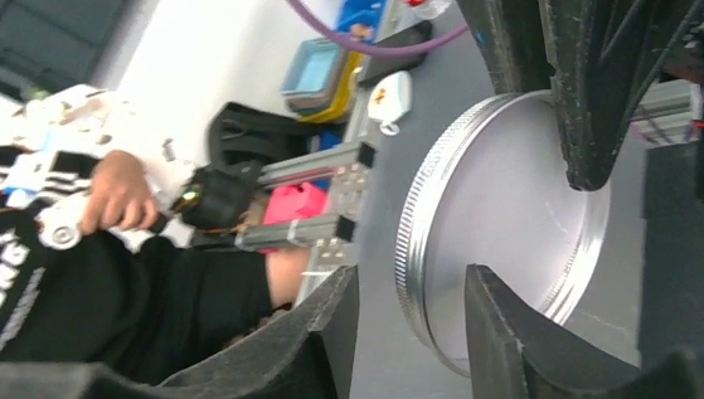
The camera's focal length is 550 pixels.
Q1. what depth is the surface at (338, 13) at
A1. 2.749 meters.

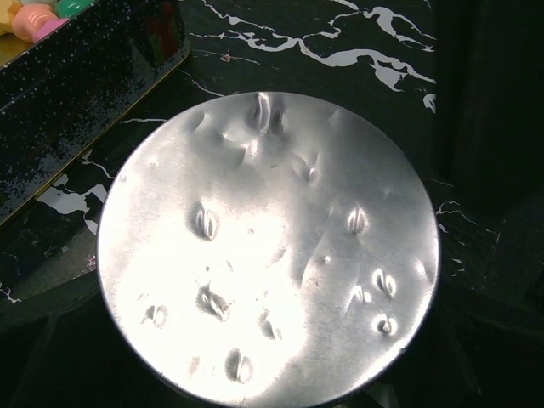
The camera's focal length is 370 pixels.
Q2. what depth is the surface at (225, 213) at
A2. 0.088 meters.

